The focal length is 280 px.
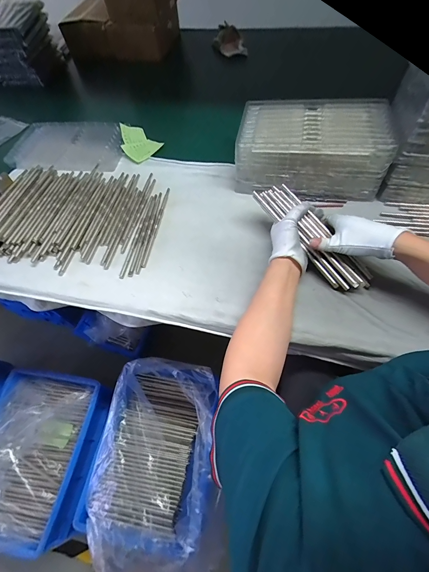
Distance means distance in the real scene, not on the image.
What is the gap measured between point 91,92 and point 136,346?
1027mm

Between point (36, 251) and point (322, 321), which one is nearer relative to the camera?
point (322, 321)

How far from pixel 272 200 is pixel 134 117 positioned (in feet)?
3.22

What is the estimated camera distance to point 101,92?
1.11 metres

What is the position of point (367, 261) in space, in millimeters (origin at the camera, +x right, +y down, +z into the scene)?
(260, -42, 472)

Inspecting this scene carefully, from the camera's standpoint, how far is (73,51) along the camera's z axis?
39.86 inches

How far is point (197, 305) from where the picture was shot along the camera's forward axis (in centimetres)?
45.9

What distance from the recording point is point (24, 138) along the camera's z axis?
2.473 feet

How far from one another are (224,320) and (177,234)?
0.708 ft

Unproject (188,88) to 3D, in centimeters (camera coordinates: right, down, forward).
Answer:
(-9.1, -69.6, 97.9)

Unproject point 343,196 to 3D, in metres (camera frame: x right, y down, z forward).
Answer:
(0.255, -0.177, 0.553)

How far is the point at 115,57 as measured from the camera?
1004 millimetres

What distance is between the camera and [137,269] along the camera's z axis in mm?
508

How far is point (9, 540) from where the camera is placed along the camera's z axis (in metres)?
0.66

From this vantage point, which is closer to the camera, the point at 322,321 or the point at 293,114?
the point at 322,321

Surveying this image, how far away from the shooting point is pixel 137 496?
69.3cm

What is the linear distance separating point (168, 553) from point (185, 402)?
0.33 metres

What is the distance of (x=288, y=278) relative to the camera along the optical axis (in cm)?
43.1

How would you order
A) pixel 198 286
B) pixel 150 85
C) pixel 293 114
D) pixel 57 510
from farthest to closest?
pixel 150 85, pixel 57 510, pixel 293 114, pixel 198 286

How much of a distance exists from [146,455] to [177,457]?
3.21 inches

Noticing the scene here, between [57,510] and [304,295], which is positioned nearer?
[304,295]

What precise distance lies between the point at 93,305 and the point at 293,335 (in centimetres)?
33.8

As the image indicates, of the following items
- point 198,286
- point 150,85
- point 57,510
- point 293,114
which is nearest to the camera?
point 198,286
